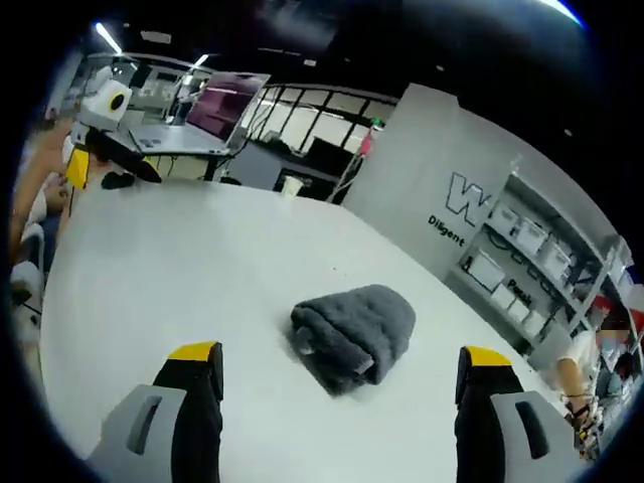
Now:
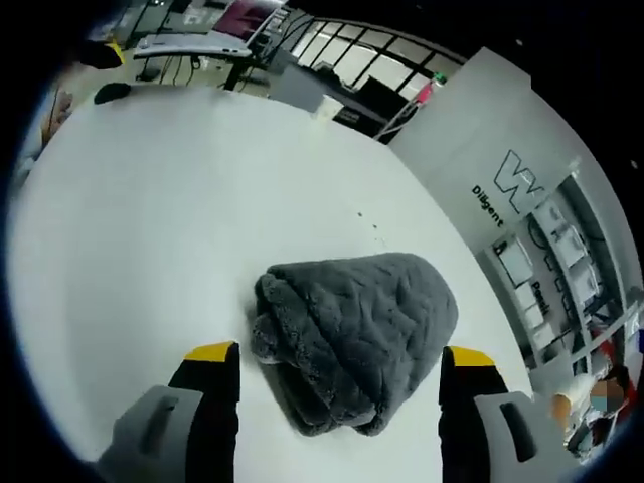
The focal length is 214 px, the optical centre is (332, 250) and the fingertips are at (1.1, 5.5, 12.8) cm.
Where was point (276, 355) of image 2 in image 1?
[312, 347]
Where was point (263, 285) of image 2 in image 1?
[297, 313]
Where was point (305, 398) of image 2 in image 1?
[332, 365]
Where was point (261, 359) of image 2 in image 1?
[304, 352]
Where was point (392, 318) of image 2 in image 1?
[368, 316]
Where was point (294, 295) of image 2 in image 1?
[316, 313]
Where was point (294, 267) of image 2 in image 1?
[310, 301]
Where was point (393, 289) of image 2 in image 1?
[365, 302]
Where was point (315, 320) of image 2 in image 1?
[331, 322]
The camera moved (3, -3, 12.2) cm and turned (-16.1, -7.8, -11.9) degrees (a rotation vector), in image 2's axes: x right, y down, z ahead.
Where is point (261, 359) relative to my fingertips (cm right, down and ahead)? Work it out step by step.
Match in image 1: (304, 352)
Lens distortion: noticeable, but triangulation still works here
Corrected for the turn = (304, 352) rotated by (16.1, 7.8, 11.9) degrees = (322, 281)
Parallax in y = 281 - 359 = -78 px
Pixels from centre = 281 - 250 = 31 px
Depth = (focal length * move down - pixels from centre * move ahead) / parallax = (214 * (-3) - 31 * 12.2) / (-78) = (-642 - 378.2) / (-78) = -1020.2 / (-78) = 13.1 cm
Right of the camera: about -5.0 cm
Down from the camera: about 7.7 cm
From the fingertips = (right, down, depth) - fingertips = (-5.0, 7.7, 13.1) - (1.1, 5.5, 12.8) = (-6.1, 2.2, 0.3) cm
Between the fingers? no
